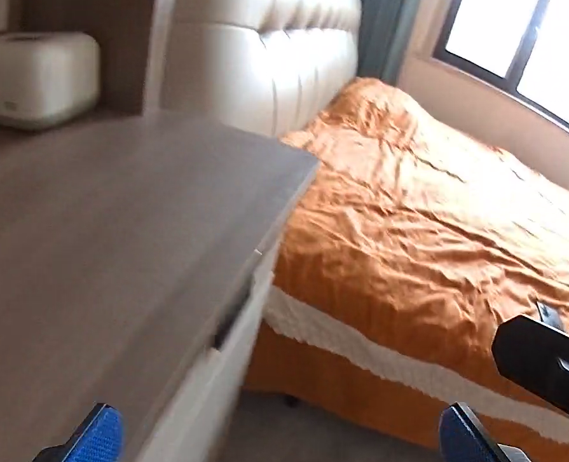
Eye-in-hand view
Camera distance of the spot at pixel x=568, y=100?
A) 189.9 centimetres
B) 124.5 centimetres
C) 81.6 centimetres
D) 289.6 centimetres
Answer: A) 189.9 centimetres
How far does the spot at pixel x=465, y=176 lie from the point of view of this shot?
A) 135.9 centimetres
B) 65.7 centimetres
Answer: A) 135.9 centimetres
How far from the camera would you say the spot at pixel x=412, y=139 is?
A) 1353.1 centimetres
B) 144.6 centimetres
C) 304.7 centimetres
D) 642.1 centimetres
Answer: B) 144.6 centimetres
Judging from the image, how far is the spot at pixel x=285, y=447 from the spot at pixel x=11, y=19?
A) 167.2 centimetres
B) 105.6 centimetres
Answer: B) 105.6 centimetres
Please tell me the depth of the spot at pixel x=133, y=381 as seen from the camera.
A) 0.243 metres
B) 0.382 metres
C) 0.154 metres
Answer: C) 0.154 metres
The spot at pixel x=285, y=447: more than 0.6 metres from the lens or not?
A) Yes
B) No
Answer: A) Yes
